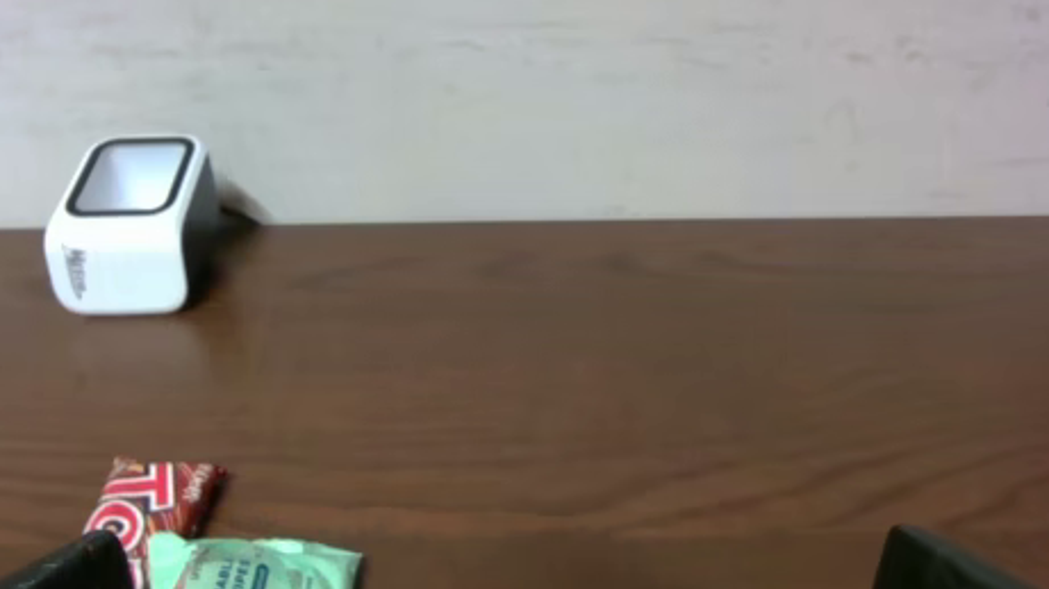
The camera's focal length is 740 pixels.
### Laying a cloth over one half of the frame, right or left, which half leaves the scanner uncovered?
right

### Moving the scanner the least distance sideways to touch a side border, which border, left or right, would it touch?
left

